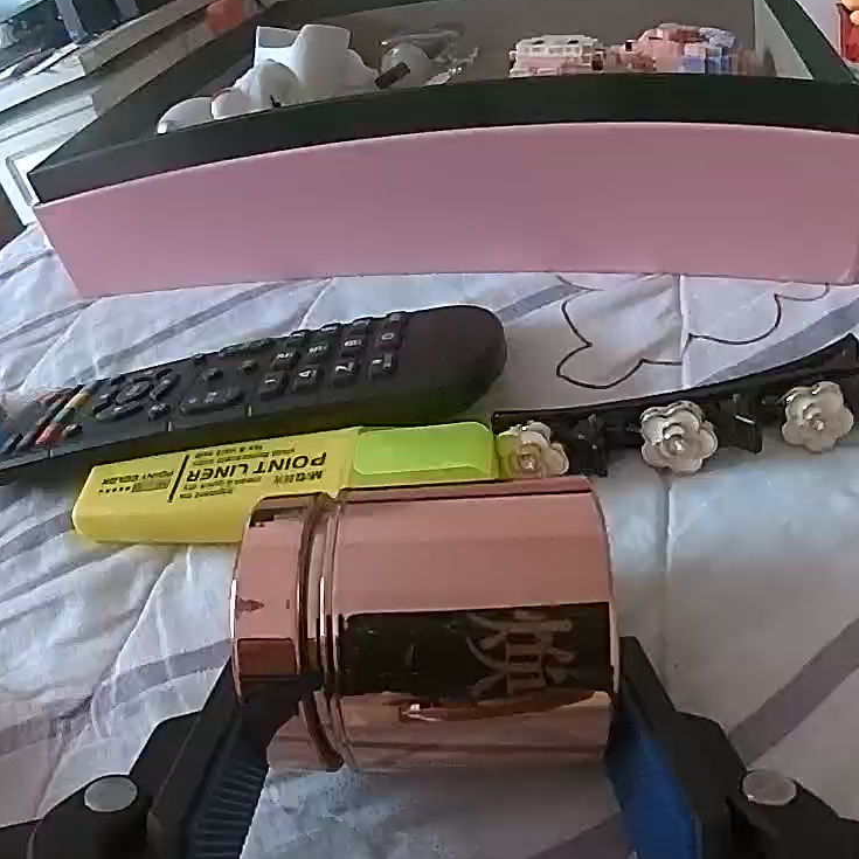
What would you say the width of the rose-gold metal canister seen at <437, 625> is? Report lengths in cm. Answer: 5.1 cm wide.
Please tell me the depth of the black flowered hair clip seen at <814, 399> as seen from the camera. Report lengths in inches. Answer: Somewhere near 5.2 in.
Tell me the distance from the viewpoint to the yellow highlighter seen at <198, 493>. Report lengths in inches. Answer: 6.0 in.
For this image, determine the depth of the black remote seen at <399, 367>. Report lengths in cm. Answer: I'd estimate 16.4 cm.
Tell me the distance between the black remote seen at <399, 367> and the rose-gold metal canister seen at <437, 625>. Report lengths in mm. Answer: Roughly 86 mm in a straight line.
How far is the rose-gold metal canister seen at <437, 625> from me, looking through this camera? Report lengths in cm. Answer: Maybe 9.1 cm.
